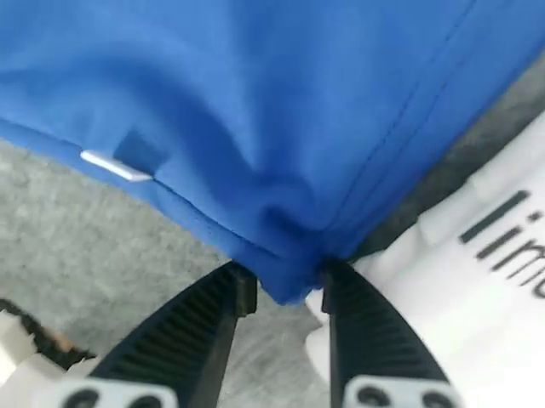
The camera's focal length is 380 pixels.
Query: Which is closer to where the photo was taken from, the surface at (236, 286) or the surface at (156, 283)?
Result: surface at (236, 286)
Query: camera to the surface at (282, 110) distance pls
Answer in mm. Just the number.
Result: 106
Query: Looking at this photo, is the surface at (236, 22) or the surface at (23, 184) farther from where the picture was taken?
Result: surface at (23, 184)
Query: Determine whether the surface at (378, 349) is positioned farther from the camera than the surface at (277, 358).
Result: No
